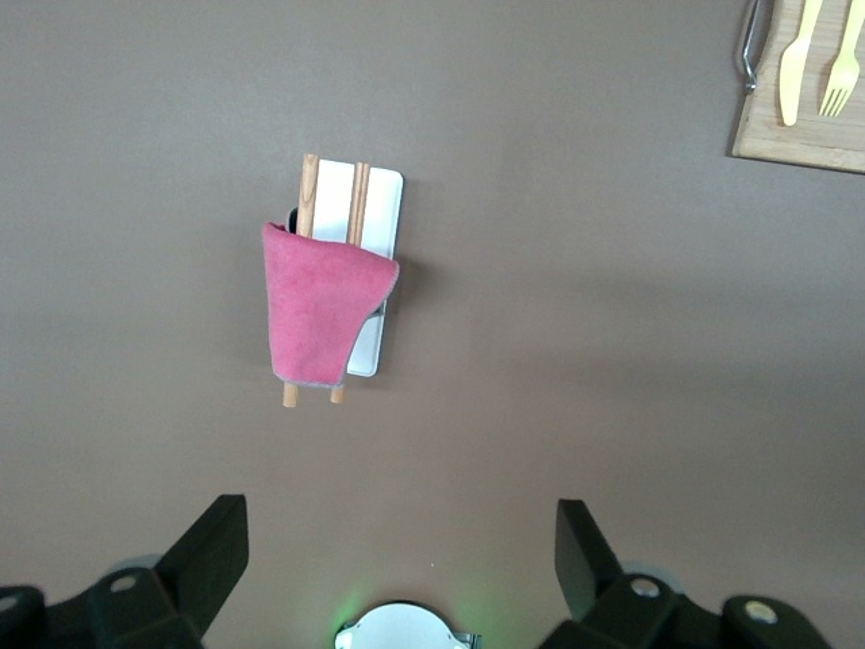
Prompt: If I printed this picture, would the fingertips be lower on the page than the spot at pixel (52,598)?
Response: no

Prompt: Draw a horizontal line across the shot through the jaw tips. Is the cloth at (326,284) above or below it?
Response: above

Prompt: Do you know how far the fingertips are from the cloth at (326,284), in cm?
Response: about 33.9cm

